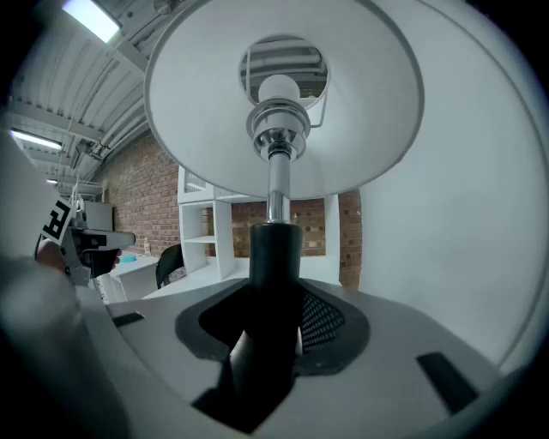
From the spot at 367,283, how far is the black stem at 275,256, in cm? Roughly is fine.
About 108 centimeters.
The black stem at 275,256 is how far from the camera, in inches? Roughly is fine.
Looks like 3 inches.
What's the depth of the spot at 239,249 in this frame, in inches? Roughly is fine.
40 inches, roughly.
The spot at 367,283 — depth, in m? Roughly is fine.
It's 0.79 meters away.
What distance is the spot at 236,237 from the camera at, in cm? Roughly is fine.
Roughly 102 centimeters.
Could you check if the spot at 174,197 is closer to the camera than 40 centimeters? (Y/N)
N
